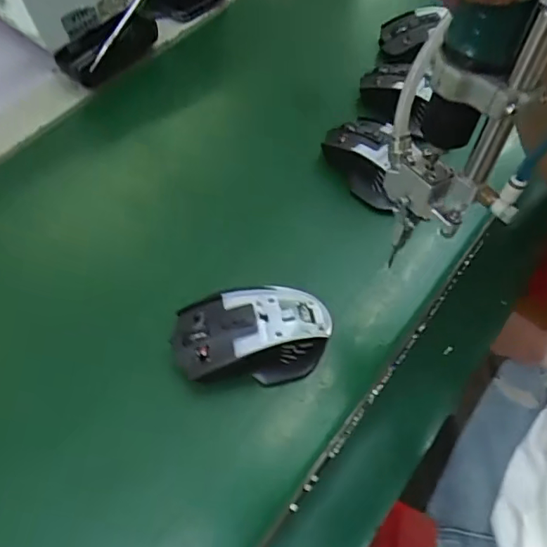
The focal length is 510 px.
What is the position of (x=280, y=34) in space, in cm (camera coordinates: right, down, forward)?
(1.5, -38.4, 83.2)

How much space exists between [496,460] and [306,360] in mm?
228

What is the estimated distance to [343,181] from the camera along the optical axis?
1.549 feet

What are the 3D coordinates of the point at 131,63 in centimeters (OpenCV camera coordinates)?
(-15.9, -23.9, 60.1)

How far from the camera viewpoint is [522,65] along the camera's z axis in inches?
8.54

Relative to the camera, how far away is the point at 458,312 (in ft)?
1.266

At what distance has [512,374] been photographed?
19.17 inches

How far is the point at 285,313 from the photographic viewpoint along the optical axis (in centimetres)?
37.7

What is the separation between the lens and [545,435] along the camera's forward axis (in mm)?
408

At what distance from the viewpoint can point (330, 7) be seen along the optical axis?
2.750ft

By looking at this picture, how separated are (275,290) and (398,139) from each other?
0.485 ft

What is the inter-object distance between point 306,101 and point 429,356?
49.4 centimetres

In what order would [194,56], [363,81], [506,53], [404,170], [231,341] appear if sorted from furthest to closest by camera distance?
1. [194,56]
2. [363,81]
3. [231,341]
4. [404,170]
5. [506,53]

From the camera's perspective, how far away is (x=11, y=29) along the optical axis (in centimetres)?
58.0

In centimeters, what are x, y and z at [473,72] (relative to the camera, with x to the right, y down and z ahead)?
(9.0, -9.0, 22.5)

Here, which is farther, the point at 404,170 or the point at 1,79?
the point at 1,79

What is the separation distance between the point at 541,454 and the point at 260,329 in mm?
263

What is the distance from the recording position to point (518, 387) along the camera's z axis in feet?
1.563

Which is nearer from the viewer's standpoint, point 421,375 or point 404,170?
point 404,170

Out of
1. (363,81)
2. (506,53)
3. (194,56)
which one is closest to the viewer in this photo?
(506,53)

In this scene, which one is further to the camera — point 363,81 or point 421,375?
point 363,81

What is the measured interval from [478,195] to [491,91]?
0.057 m

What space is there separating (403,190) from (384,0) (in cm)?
70.8
